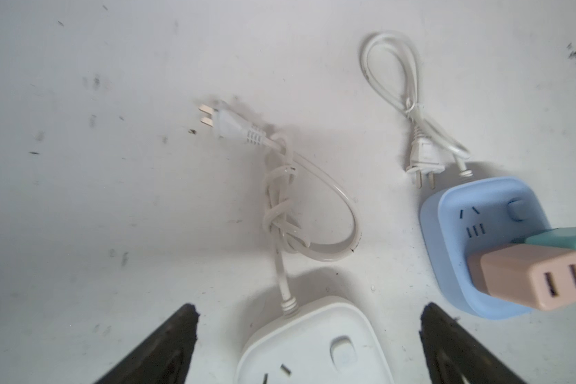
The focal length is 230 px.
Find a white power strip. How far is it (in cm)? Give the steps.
Position in the image: (317, 352)
Endpoints: (245, 345), (379, 345)
Size in pixels = 379 - 245 = 134 px
True size ~ 8.9 cm
Distance = focal length * true size / size in pixels = 230 * 8.9 / 134 = 15.3 cm
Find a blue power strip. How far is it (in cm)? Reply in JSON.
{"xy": [478, 215], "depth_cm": 19.1}
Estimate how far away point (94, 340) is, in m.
0.164
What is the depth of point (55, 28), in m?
0.221
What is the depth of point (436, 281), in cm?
20.3
